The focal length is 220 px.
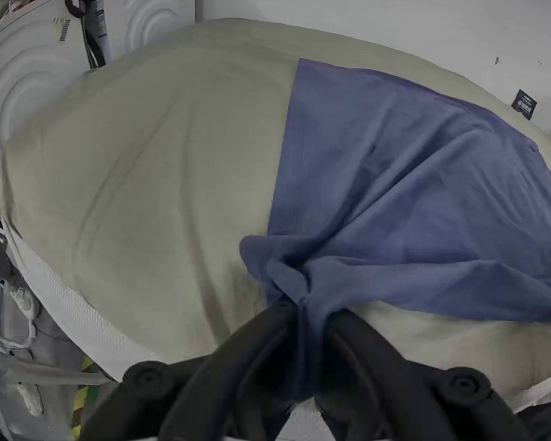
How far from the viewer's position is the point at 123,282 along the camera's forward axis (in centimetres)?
13.1

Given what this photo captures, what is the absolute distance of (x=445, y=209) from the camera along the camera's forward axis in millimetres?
157

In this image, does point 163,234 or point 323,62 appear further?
point 323,62

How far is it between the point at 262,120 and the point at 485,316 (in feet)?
0.94

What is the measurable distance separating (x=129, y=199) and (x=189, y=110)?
0.14m

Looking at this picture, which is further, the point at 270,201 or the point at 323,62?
the point at 323,62

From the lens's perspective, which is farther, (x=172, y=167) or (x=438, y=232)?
(x=172, y=167)

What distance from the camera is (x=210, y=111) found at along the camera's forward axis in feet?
0.78

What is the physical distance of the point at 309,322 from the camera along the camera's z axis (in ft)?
0.31

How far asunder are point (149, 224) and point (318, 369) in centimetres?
15.0

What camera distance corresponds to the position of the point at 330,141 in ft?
0.68

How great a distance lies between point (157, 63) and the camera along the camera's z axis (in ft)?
1.18

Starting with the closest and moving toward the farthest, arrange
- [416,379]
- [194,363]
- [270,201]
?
[416,379] → [194,363] → [270,201]

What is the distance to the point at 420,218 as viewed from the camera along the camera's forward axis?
0.503ft

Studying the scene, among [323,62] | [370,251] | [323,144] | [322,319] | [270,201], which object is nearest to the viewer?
[322,319]

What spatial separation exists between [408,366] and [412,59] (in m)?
0.96

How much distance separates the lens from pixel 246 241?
14.6cm

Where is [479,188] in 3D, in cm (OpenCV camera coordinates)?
(22.3, -3.1, 16.9)

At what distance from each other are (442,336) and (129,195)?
0.887 feet

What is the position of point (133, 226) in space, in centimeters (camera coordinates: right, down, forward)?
(-11.4, 0.7, 15.5)

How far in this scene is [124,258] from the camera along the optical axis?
0.14 meters

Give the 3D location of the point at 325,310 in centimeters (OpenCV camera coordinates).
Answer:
(2.1, 4.1, 9.3)

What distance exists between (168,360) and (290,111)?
0.26 metres
